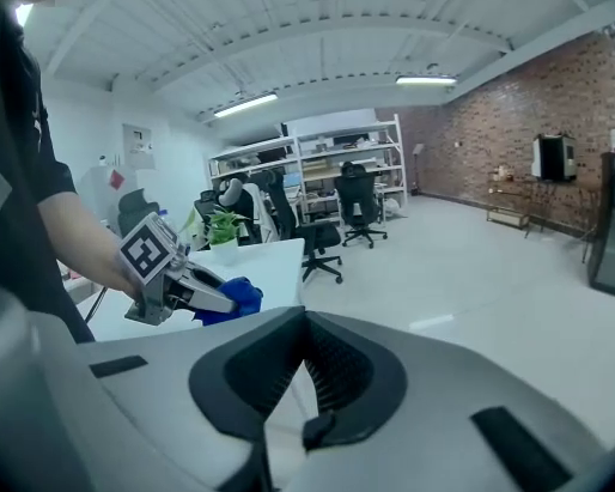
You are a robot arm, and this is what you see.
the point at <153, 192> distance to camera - 192.6 cm
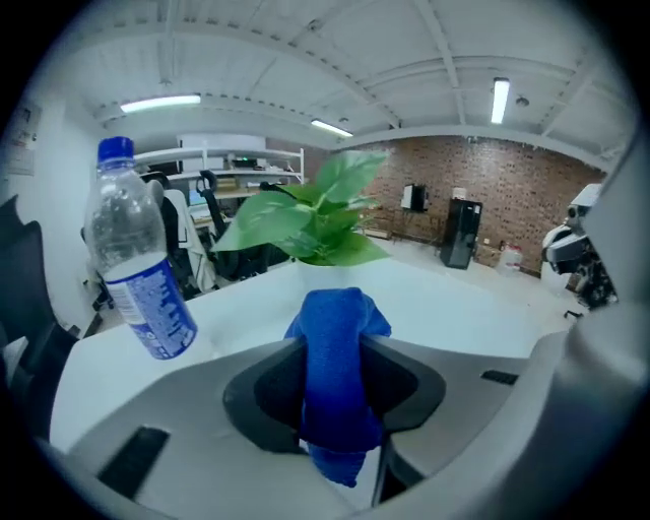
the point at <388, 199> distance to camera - 359.0 cm
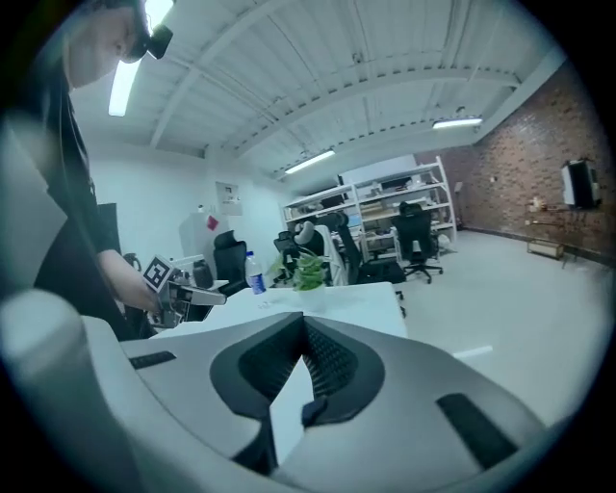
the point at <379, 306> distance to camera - 39.4 cm
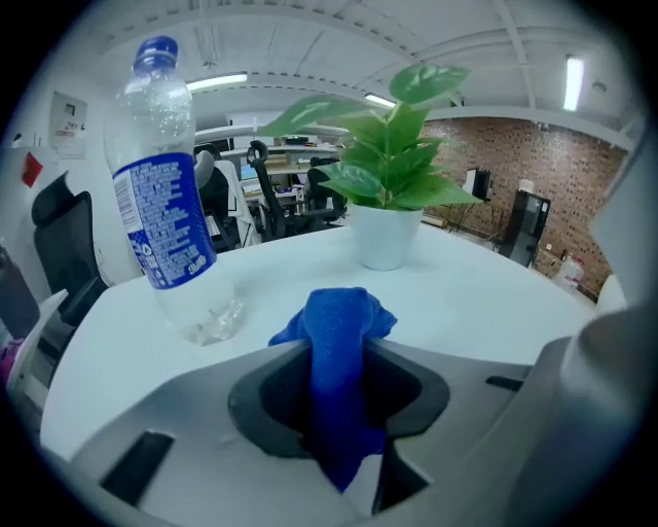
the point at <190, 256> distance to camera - 7.8 cm
